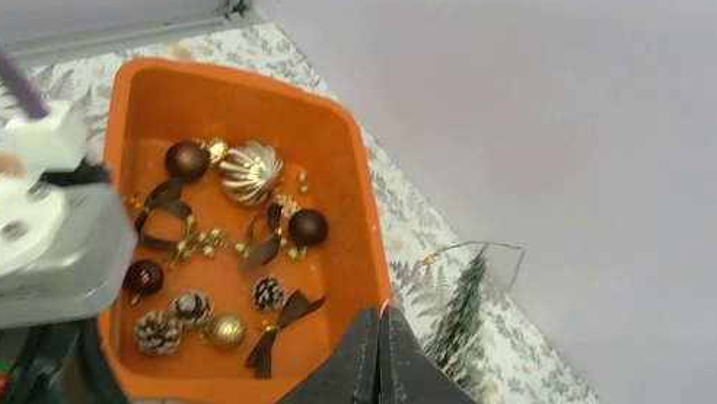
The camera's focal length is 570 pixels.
**If this image were a map with north pointing down, which of the dark ball near 188,159 or the small pinecone near 155,328 would lie further north?**
the small pinecone

**If this photo were printed on thin paper, held up to a light and viewed from the back, on which side would the small pinecone near 155,328 be: left or right?**
right

**If the small pinecone near 155,328 were pushed a little toward the right edge of the frame, would it get farther from the centre?**
no

